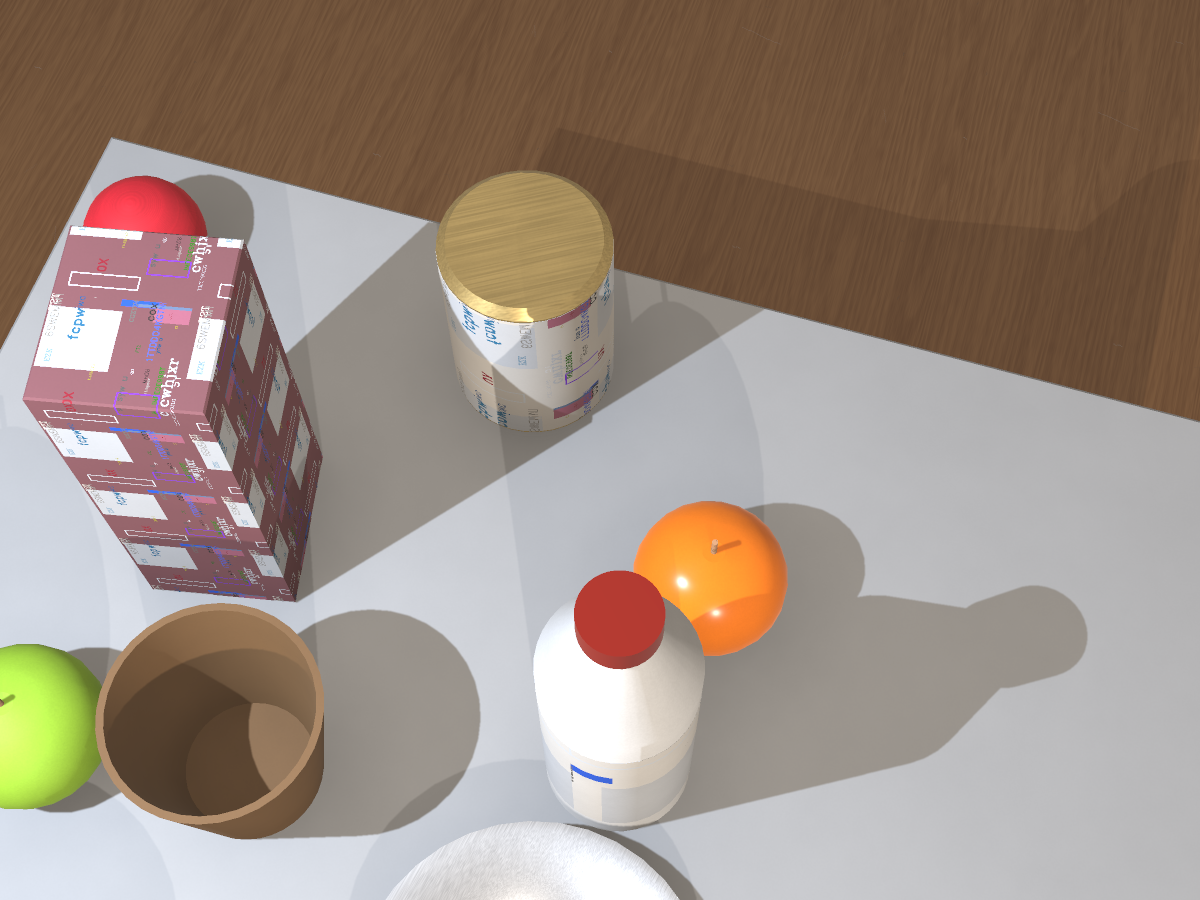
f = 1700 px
Depth to the cup at x=215, y=721, please.
A) 0.722 m
B) 0.387 m
Answer: A)
Give me the range from the camera to the bottle at x=618, y=701.
A) 0.269 m
B) 0.576 m
Answer: B)
Please tell me whether the box at x=179, y=410 or the can at x=529, y=298 is farther from the camera.
A) the can
B) the box
Answer: A)
Under 1 m from the camera, point x=66, y=895?
A) No
B) Yes
Answer: B)
